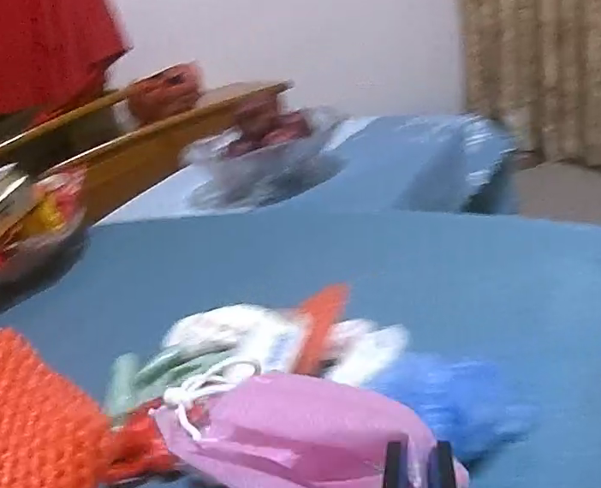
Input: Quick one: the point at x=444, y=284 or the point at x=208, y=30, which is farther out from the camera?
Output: The point at x=208, y=30 is farther.
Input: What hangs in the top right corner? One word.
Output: Curtain
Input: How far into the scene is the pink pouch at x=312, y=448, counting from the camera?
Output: Its depth is about 5 inches.
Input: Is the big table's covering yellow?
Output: No, the big table's covering is blue.
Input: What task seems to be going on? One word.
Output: Sorting
